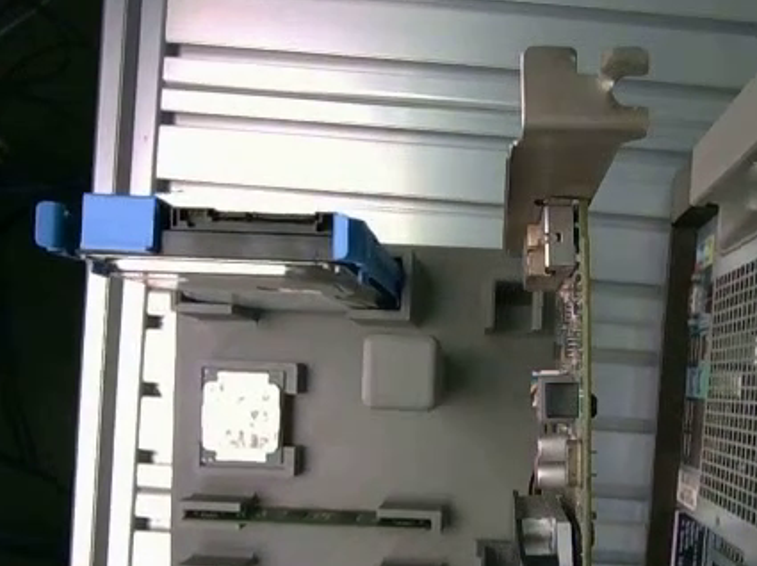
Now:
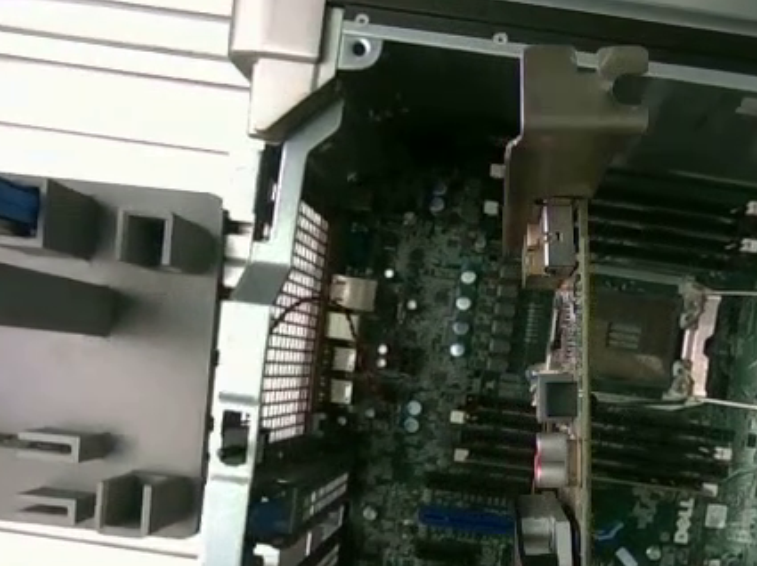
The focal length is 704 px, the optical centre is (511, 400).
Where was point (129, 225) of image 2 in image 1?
[494, 292]
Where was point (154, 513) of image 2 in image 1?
out of view
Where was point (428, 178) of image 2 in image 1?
out of view
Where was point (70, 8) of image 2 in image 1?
[384, 71]
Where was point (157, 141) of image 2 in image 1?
[479, 200]
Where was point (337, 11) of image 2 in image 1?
out of view
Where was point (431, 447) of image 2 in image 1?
out of view
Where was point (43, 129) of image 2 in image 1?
[360, 194]
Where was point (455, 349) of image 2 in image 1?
out of view
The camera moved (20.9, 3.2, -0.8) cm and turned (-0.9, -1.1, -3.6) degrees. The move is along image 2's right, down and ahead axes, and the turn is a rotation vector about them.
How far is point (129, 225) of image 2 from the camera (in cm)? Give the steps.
In image 1: (494, 292)
Lens distortion: small
Corrected for the turn = (494, 292) rotated by (0.9, 1.1, 3.6) degrees = (515, 280)
Shift in x = 515 - 129 = 386 px
Pixels from centre = 515 - 511 = 4 px
Depth = (focal length * move right - pixels from centre * move ahead) / shift = (704 * 20.9 - 4 * (-0.8)) / 386 = (14713.6 - (-3.2)) / 386 = 14716.8 / 386 = 38.1 cm
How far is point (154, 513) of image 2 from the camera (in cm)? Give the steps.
In image 1: out of view, so can't triangulate
Depth by eye: about 38.6 cm
